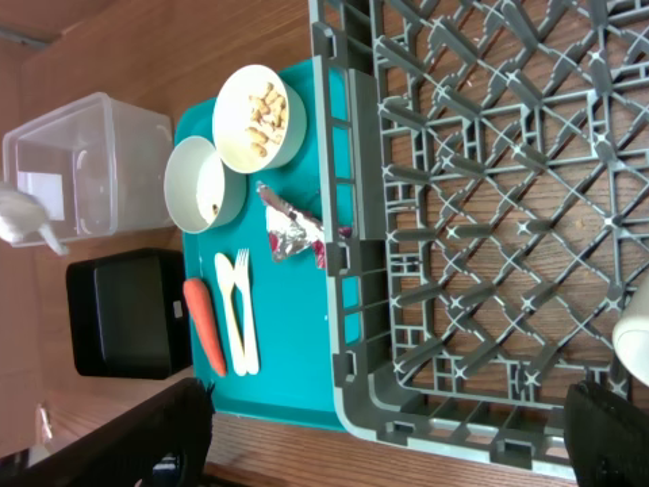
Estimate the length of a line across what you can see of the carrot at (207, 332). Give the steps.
Actual size ≈ 13.4 cm
Edge pixels: (192, 278), (219, 374)
Size in the image = √((219 − 192)² + (374 − 278)²) = 100 px
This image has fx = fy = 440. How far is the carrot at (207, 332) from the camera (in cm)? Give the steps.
Depth = focal length × actual size ÷ size in the image = 440 × 13.4 ÷ 100 = 59.0 cm
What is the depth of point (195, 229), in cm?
56.5
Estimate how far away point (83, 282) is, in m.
0.747
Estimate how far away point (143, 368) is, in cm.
69.4
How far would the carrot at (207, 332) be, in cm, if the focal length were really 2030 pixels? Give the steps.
Depth = focal length × actual size ÷ size in the image = 2030 × 13.4 ÷ 100 = 272.0 cm
